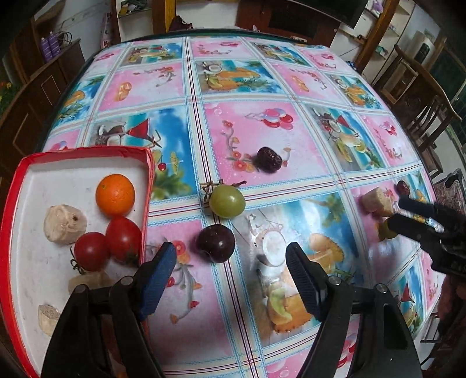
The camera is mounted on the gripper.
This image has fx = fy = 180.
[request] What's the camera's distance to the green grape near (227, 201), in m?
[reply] 0.132 meters.
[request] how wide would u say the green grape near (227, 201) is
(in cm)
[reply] 2.8 centimeters.
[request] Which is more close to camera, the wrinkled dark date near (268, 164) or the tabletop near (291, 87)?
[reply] The wrinkled dark date.
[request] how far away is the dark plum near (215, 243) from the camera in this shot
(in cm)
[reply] 11.9 centimeters.
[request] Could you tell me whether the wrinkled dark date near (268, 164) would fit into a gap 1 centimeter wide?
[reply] Nope.
